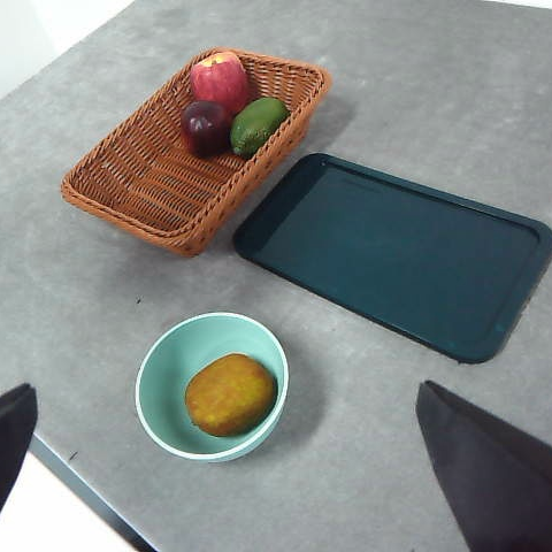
closer_to_gripper the tray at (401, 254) vs the whole golden fruit = the whole golden fruit
lateral correction for the bowl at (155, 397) = left
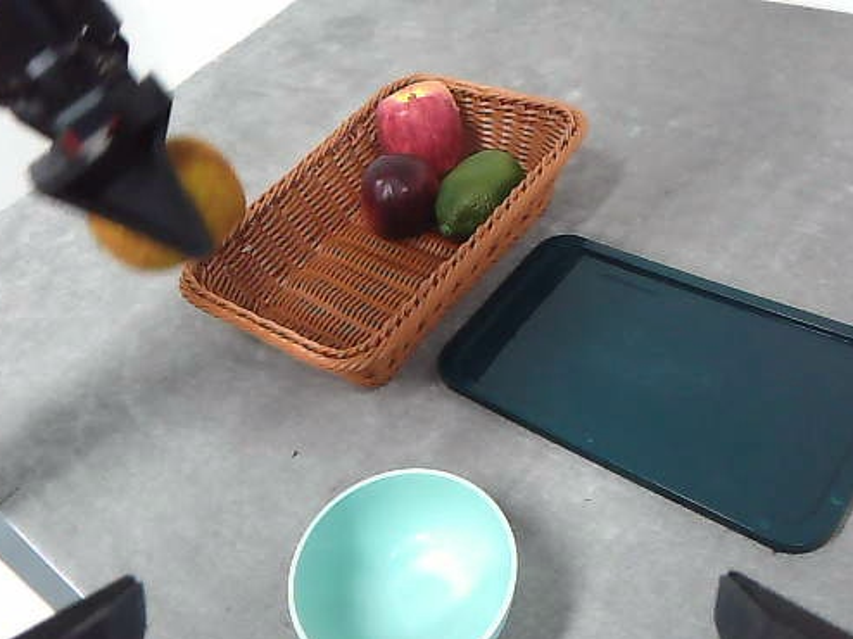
closer_to_gripper the bowl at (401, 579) vs the dark tray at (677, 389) = the bowl
